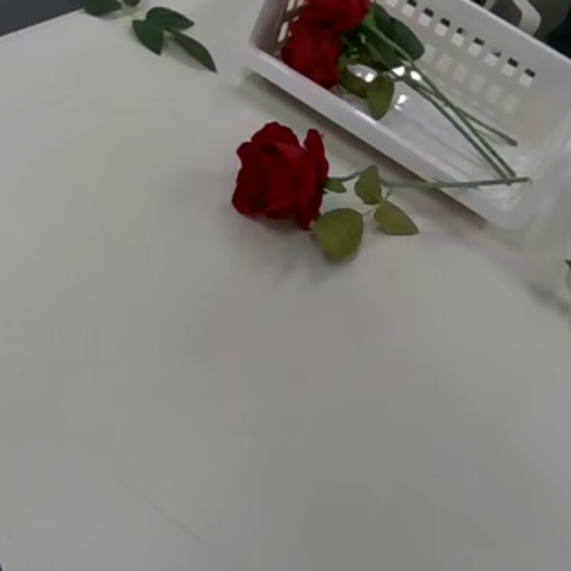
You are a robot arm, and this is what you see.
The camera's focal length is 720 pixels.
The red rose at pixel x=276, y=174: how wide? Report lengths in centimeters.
6.9 cm

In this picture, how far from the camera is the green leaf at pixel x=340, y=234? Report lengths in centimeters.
62.1 cm

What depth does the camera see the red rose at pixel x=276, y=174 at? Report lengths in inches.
23.3 in

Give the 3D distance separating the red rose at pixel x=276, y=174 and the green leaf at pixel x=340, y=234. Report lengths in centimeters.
8.0 cm

